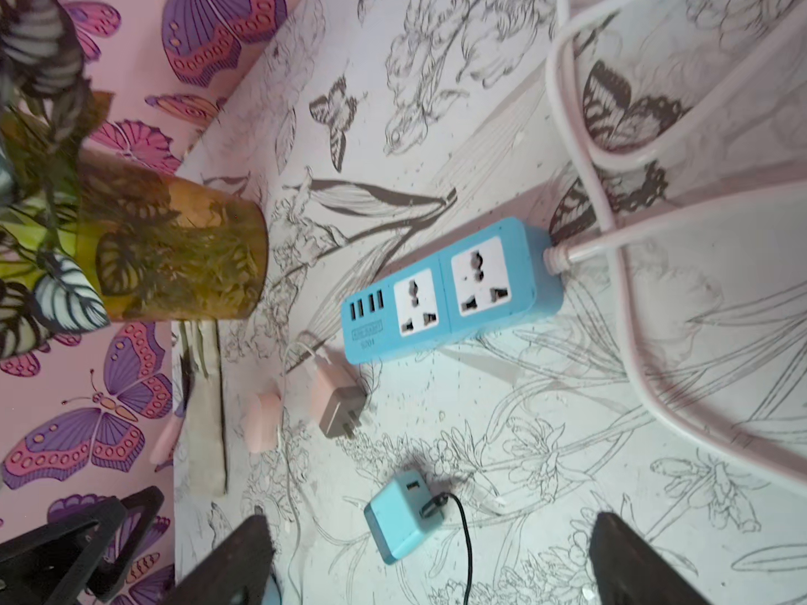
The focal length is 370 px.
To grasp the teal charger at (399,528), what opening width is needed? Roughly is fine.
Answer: I'd estimate 49 mm.
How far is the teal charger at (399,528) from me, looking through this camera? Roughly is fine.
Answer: About 248 mm.
